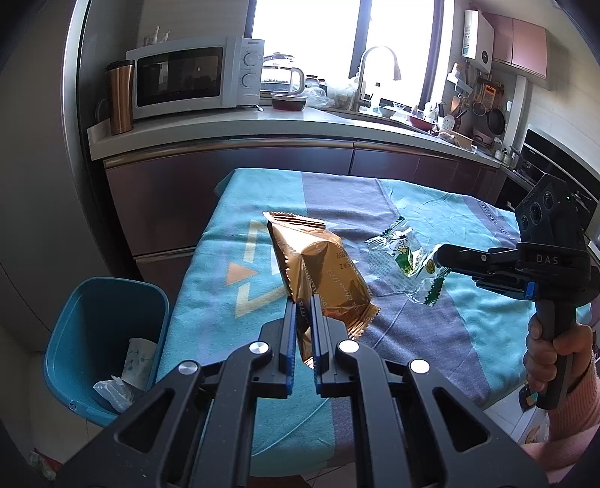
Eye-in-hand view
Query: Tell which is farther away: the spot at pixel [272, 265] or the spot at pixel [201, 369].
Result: The spot at pixel [272, 265]
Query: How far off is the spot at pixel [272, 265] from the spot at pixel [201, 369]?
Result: 18 centimeters
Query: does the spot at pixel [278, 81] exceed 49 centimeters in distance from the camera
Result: Yes
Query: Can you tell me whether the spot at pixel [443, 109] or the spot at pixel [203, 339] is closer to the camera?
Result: The spot at pixel [203, 339]
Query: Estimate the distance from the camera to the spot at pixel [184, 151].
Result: 48 centimeters
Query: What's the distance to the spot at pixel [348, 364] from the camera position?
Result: 7 centimeters
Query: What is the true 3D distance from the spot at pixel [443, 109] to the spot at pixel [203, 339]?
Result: 193 centimeters
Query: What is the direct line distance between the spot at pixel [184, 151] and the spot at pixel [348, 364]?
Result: 57 centimeters
